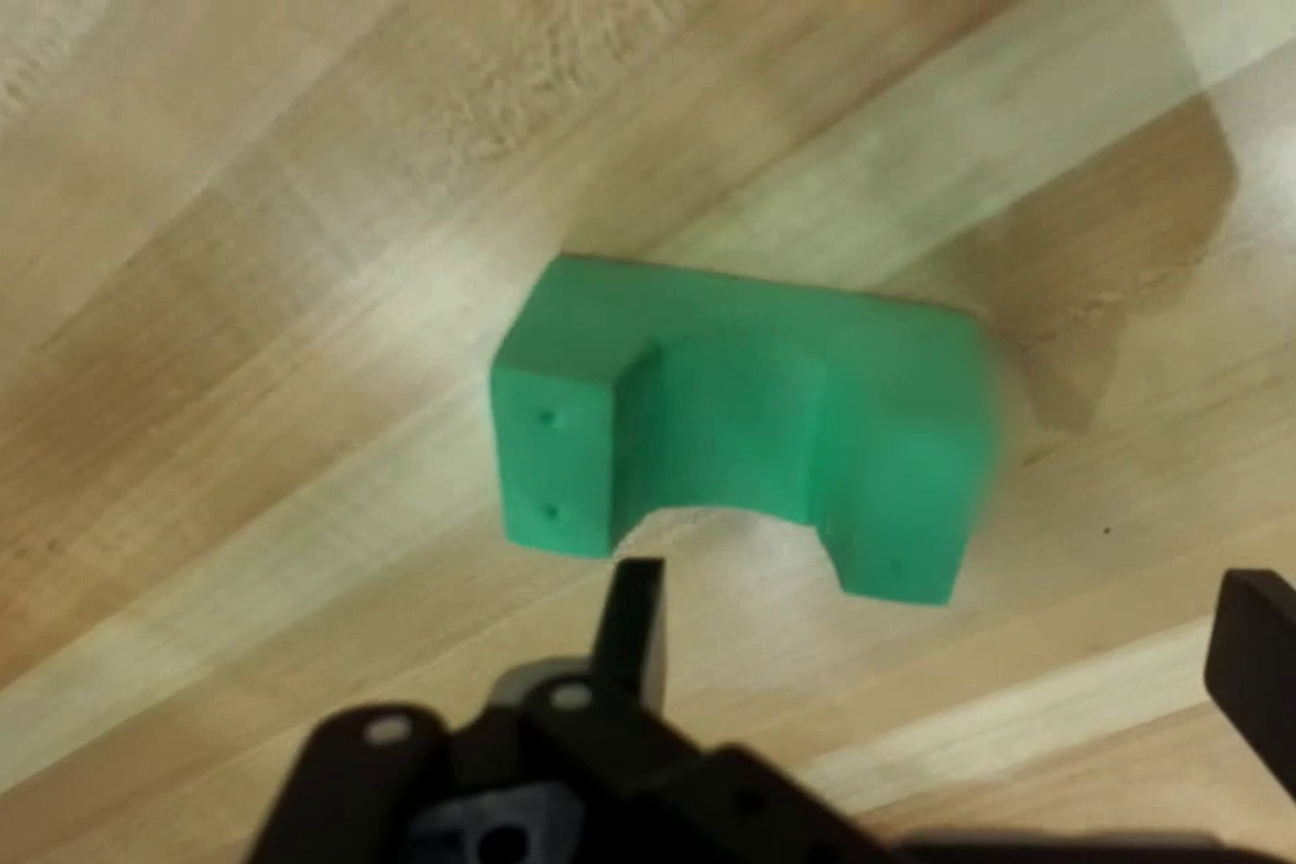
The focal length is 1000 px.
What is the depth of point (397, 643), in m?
0.245
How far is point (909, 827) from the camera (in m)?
0.270
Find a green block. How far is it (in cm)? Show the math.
Location: (746, 416)
Endpoints: (490, 392), (993, 464)
Span in pixels = sqrt((993 - 490)**2 + (464 - 392)**2) = 508 px
Actual span ~ 7.6 cm
Distance = focal length * actual span / span in pixels = 1000 * 7.6 / 508 = 15.0 cm
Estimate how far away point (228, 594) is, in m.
0.240
